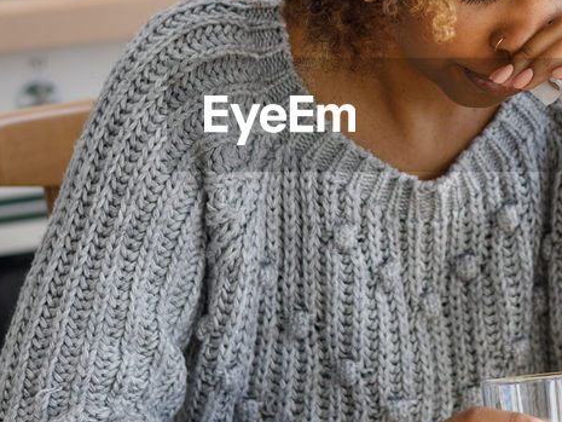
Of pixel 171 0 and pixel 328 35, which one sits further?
pixel 171 0

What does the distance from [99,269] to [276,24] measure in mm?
225

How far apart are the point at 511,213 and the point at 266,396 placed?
225 mm

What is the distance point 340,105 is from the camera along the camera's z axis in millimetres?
1186

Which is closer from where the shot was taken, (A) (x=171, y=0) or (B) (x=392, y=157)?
(B) (x=392, y=157)

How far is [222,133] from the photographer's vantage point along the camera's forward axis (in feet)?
3.77

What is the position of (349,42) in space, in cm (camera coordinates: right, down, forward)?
(5, -11, 109)

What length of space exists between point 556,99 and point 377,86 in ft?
0.45

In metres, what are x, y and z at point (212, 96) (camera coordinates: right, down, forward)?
(-0.05, -0.08, 1.15)

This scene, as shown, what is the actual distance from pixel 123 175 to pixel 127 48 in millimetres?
111

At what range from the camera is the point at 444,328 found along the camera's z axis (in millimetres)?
1203

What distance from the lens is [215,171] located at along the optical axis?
1148mm

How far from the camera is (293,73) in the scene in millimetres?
1177

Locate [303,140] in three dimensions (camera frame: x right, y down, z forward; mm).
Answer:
(17, -50, 1175)

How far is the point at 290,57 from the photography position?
118cm

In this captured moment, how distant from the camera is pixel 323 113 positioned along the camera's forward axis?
1.18 metres

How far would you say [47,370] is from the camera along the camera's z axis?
1.08 m

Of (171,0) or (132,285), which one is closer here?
(132,285)

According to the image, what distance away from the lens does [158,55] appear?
115cm

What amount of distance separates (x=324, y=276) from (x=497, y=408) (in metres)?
0.31

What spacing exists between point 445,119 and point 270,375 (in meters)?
0.23
